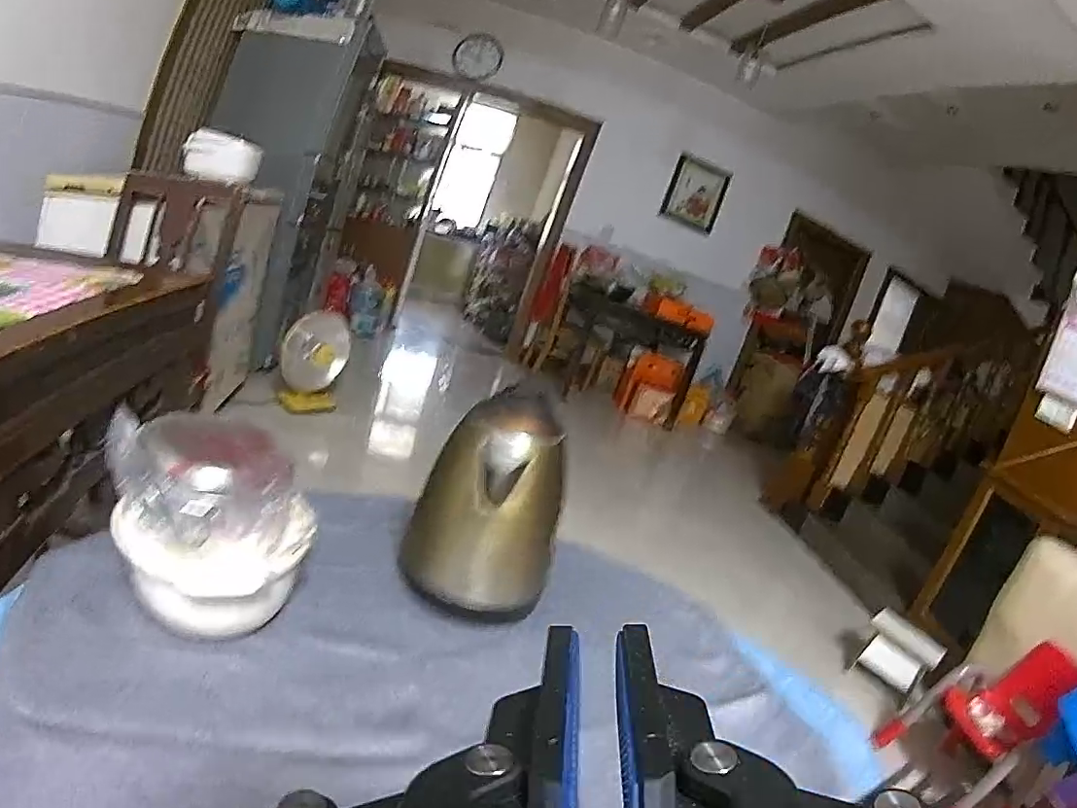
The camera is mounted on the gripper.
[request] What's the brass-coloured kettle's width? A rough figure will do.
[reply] Approx. 14 cm.
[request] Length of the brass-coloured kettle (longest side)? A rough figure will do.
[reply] Approx. 23 cm.
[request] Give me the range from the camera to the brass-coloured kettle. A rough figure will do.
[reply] Approx. 59 cm.
